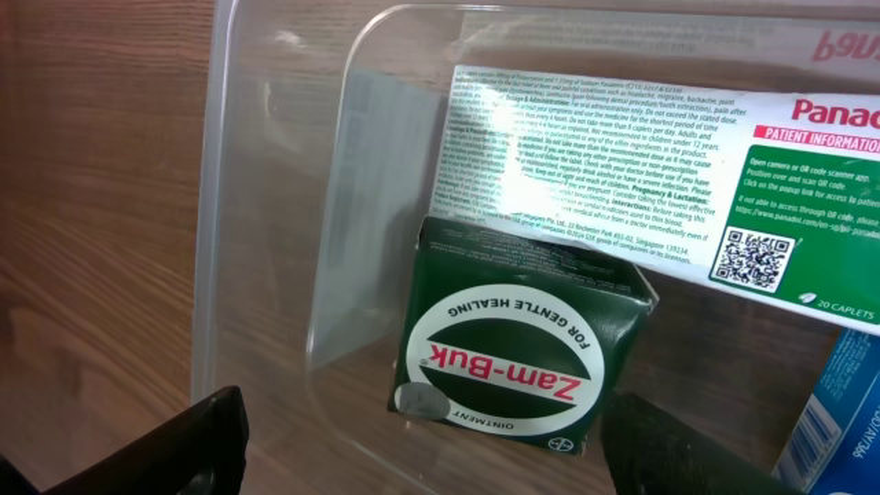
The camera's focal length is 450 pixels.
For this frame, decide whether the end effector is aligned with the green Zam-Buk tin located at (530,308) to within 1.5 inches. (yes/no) Yes
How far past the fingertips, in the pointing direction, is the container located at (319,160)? 0.137 metres
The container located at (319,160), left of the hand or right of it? Left
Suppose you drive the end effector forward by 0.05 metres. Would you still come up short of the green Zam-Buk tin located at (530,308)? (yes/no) No
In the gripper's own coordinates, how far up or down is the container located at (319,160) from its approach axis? Up by 0.020 metres
